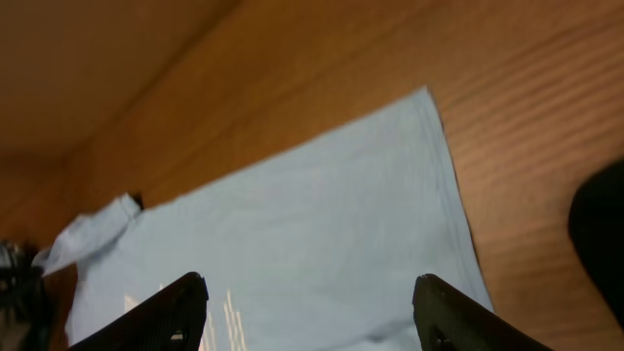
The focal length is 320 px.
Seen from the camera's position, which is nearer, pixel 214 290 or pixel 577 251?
pixel 577 251

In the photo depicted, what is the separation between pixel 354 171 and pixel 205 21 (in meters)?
0.311

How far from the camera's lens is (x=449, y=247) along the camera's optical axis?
248 mm

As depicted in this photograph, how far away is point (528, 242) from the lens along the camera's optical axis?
0.736ft

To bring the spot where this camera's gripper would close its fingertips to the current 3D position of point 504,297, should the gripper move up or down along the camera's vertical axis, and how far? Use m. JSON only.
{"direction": "down", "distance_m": 0.055}

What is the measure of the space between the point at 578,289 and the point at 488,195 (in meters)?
0.080

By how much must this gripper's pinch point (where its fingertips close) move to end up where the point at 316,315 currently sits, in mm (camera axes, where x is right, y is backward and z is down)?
(7, -204, 99)

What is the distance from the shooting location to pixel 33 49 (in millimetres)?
381

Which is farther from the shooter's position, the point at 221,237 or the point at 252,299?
the point at 221,237

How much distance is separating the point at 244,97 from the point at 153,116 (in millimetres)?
186

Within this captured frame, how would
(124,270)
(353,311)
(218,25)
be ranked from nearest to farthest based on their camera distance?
(353,311)
(218,25)
(124,270)

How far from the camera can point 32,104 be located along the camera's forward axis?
45.9 centimetres

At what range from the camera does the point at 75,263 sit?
1.809 ft

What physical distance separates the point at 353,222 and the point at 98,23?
15.24 inches

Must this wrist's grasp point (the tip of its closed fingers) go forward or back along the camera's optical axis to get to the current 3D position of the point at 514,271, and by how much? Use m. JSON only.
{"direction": "forward", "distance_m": 0.132}

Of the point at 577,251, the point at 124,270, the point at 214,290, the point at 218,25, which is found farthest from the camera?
the point at 124,270

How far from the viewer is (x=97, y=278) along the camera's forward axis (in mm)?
502

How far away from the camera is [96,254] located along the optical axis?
51.5 cm

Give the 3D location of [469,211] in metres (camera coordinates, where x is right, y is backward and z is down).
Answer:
(0.126, -0.247, 0.029)

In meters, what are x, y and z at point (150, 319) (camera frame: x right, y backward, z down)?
(-0.033, -0.064, 0.030)

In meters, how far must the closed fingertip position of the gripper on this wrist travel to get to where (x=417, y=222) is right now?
0.193

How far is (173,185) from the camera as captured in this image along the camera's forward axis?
43.9cm

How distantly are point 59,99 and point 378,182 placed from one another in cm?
49.0

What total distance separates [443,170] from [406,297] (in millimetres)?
110

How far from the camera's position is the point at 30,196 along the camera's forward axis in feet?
2.266

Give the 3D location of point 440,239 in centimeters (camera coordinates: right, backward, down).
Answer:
(10.5, -25.3, 5.2)

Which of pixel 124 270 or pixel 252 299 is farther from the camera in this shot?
pixel 124 270
